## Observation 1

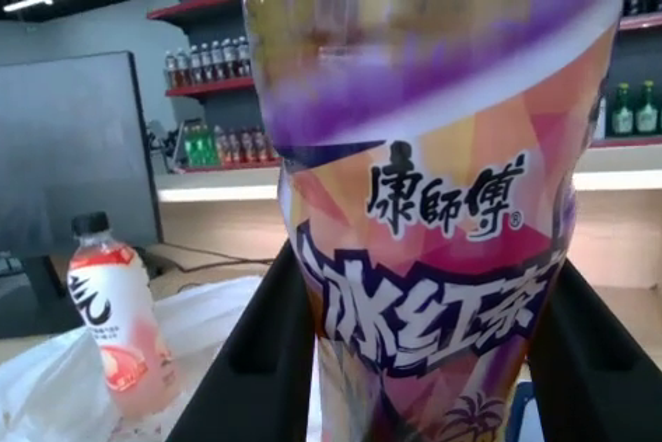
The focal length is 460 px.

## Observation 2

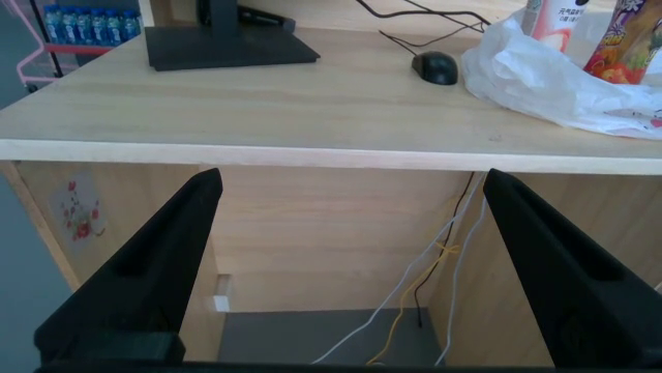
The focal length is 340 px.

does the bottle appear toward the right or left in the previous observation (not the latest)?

left

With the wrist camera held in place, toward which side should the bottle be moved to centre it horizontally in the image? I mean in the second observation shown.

left

